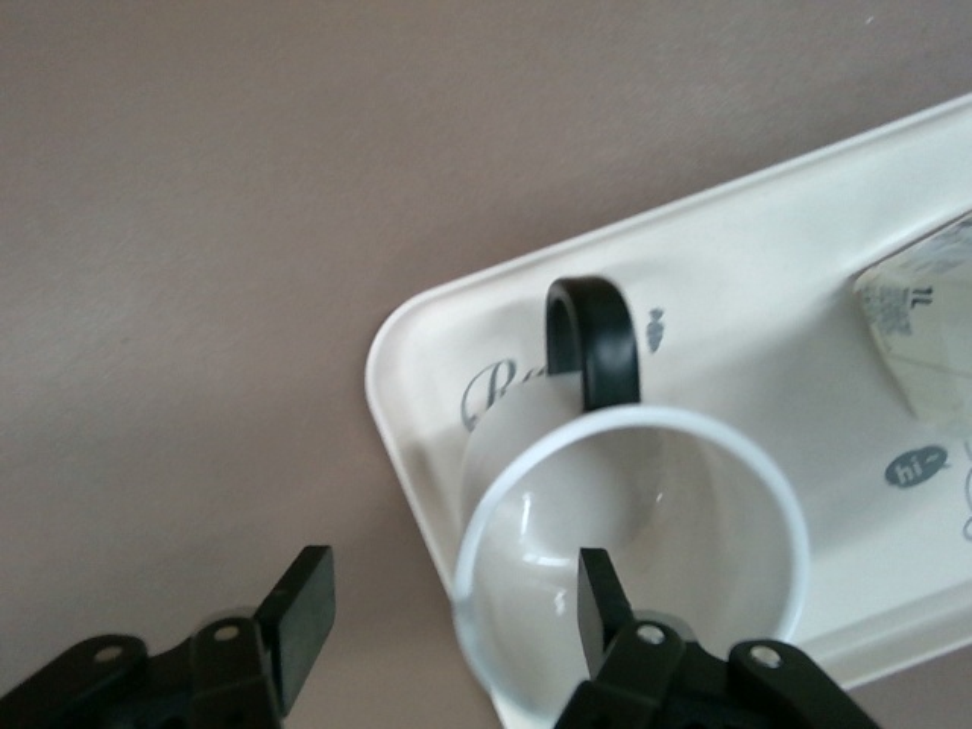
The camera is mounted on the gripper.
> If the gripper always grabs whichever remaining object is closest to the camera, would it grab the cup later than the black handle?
yes
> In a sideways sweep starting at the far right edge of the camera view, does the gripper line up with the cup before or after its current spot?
before
